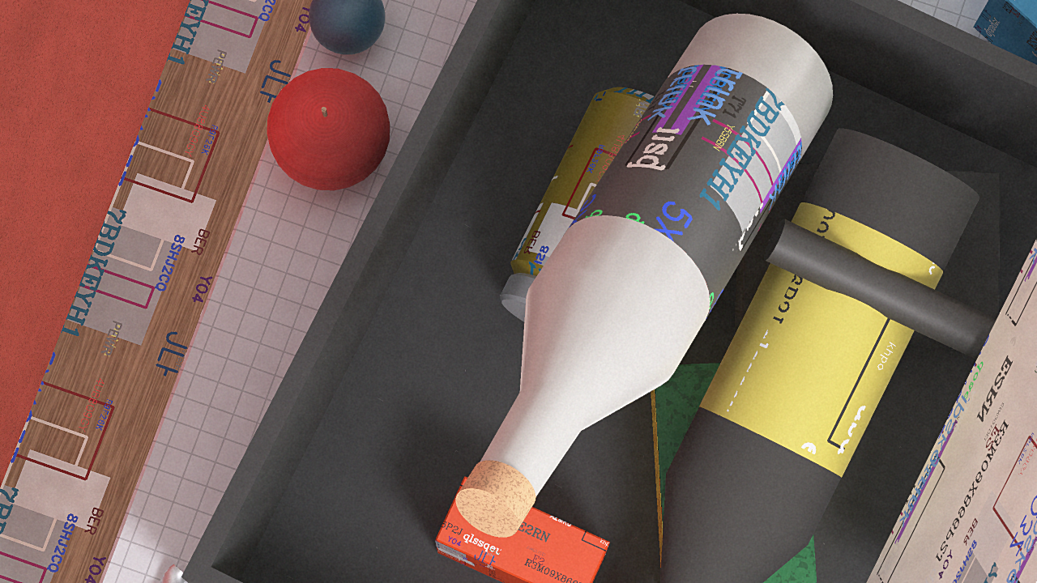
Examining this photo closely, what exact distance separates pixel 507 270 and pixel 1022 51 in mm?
290

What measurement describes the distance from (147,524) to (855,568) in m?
0.360

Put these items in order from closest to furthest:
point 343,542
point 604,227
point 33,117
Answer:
point 604,227
point 343,542
point 33,117

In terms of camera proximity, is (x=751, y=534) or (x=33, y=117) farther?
(x=33, y=117)

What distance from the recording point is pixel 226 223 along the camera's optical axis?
2131 millimetres

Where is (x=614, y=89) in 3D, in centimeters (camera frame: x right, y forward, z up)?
(4.8, 138.6, 10.2)

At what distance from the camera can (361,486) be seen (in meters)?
1.400

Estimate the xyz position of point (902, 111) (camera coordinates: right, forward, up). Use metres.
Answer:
(0.201, 1.441, 0.094)

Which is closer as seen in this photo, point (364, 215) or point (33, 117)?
point (364, 215)

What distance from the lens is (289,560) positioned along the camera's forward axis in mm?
1393

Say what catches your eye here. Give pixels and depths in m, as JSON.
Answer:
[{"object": "box", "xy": [525, 551], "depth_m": 1.333}]

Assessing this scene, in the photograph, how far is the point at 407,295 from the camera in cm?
142.0

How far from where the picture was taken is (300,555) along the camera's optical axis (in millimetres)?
1393

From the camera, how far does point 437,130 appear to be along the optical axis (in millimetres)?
1329

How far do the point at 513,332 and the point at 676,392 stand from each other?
0.097 meters

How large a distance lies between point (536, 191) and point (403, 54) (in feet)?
0.337

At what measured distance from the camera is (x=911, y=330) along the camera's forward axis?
4.310 ft

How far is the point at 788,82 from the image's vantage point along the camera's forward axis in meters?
1.311
